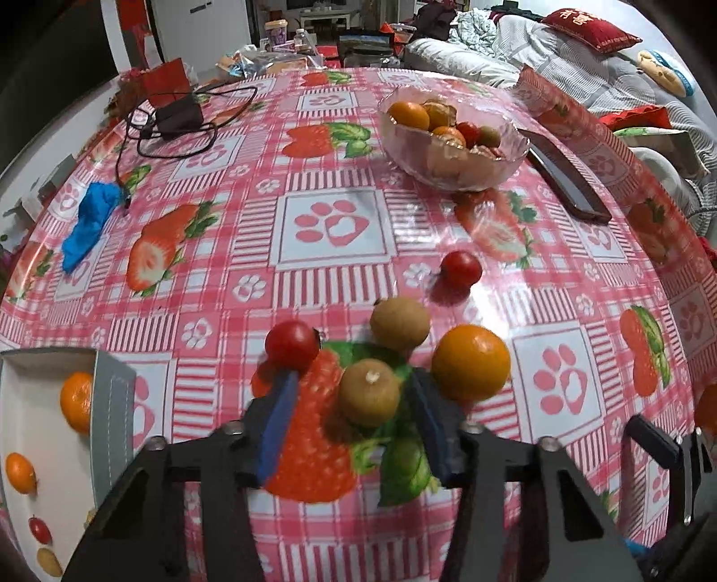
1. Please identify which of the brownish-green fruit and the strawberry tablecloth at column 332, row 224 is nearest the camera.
the brownish-green fruit
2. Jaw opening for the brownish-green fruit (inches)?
about 1.0in
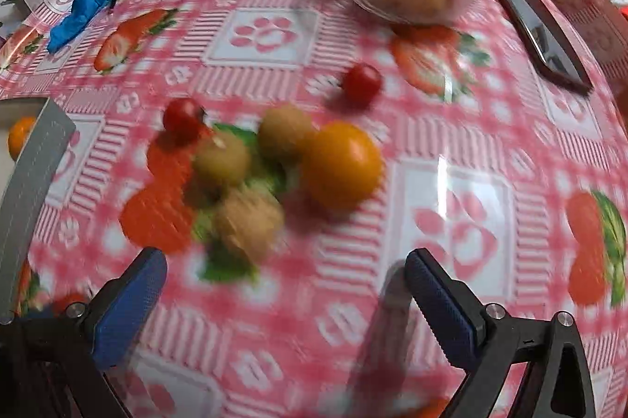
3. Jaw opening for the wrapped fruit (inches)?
about 1.1in
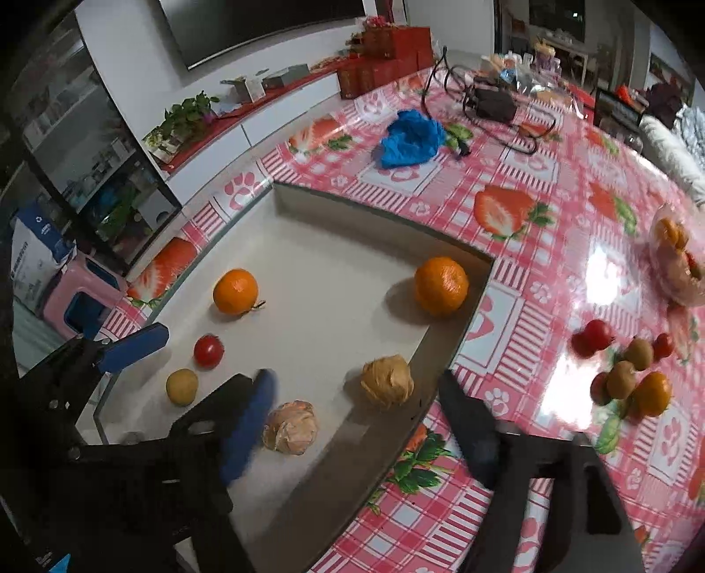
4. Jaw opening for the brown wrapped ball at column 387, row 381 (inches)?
about 1.1in
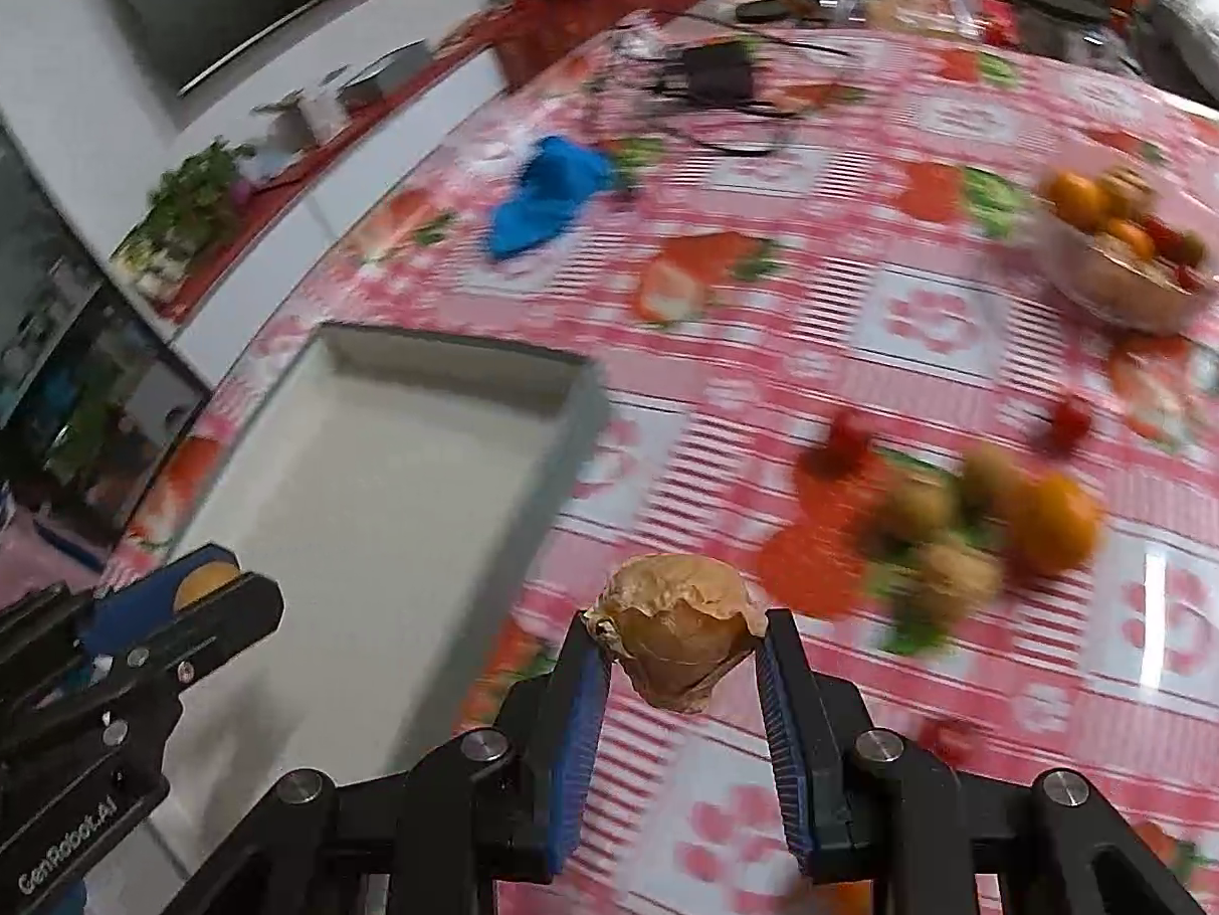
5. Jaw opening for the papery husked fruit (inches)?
about 1.1in
